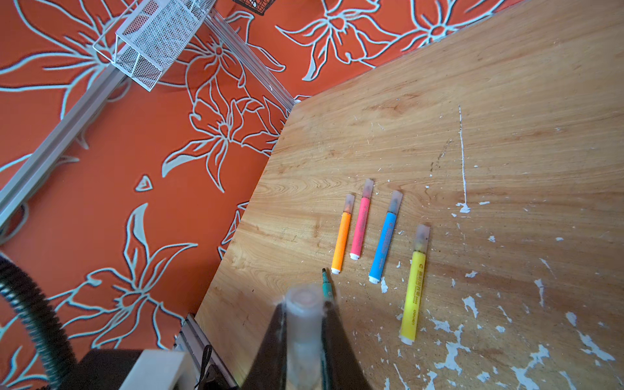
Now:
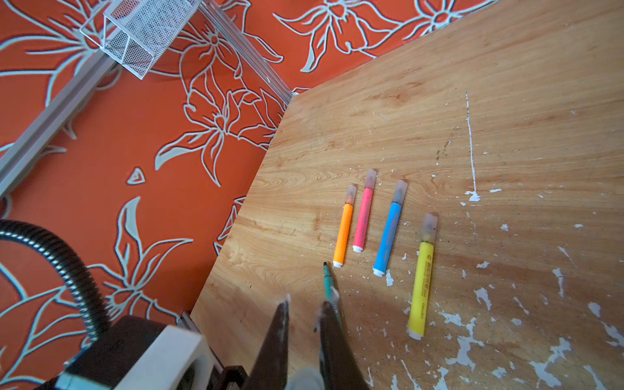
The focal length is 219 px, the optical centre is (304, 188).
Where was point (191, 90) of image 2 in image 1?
[196, 99]
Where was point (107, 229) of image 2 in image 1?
[116, 235]
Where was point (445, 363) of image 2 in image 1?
[434, 367]
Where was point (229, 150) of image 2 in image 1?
[233, 157]
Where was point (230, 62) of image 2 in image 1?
[234, 72]
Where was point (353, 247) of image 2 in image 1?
[350, 254]
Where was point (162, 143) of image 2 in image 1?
[169, 151]
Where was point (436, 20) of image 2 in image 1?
[432, 33]
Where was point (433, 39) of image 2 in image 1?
[429, 52]
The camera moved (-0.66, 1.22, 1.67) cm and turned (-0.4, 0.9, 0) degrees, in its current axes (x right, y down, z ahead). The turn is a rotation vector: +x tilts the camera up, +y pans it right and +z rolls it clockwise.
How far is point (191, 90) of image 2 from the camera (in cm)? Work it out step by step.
Same point in image 1: (196, 99)
Lens distortion: small
Without the rotation = (196, 99) rotated by (0.4, -0.9, 0) degrees = (191, 96)
Parallax in y = 96 − 90 = 6 px, too small to triangulate
Estimated depth ≈ 61.3 cm
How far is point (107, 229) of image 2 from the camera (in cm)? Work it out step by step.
Same point in image 1: (116, 235)
Lens distortion: small
Without the rotation = (116, 235) rotated by (0.4, -0.9, 0) degrees = (110, 234)
Parallax in y = 234 − 229 = 5 px, too small to triangulate
Estimated depth ≈ 49.1 cm
